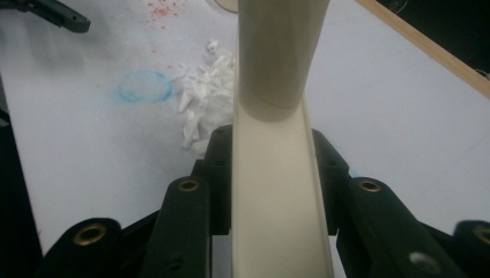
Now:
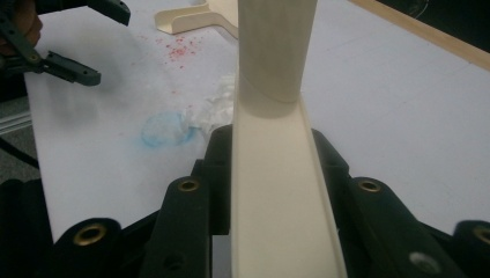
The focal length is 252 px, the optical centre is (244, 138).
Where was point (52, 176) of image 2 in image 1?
[23, 120]
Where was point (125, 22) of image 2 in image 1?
out of view
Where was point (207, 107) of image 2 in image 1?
[186, 69]
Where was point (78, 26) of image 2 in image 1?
out of view
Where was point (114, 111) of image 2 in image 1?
[91, 63]
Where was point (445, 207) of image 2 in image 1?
[389, 177]
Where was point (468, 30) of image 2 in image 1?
[439, 32]
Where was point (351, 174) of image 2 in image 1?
hidden
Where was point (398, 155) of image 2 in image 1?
[357, 131]
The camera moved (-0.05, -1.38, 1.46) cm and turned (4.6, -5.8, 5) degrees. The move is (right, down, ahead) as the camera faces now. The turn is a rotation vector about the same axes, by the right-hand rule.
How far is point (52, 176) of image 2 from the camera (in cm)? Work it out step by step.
Match in image 1: (23, 120)
Lens distortion: small
Without the rotation = (23, 120) rotated by (-4.6, 5.8, -5) degrees = (65, 158)
Disparity in y = 158 - 176 = -18 px
Pixels from centre = 158 - 138 = 20 px
Depth = (focal length × move down - pixels from centre × move ahead) / disparity = (252 × (-1.38) - 20 × 1.46) / (-18) = (-347.76 - 29.2) / (-18) = -376.96 / (-18) = 20.9 cm
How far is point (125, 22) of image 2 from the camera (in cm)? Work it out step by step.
Match in image 1: out of view, so can't triangulate
Depth ≈ 26.8 cm
